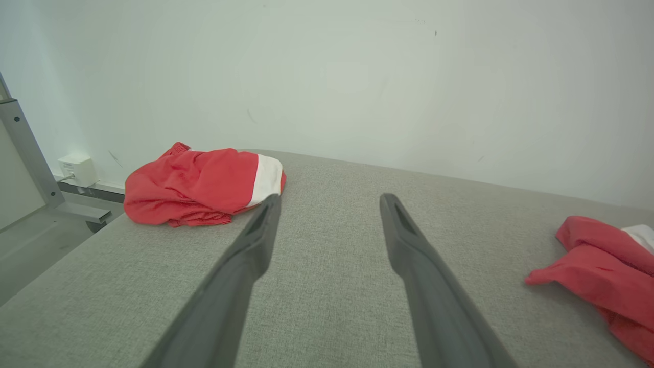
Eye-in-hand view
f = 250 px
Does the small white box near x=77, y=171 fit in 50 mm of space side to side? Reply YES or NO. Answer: NO
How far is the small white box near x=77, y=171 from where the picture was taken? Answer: around 735 mm
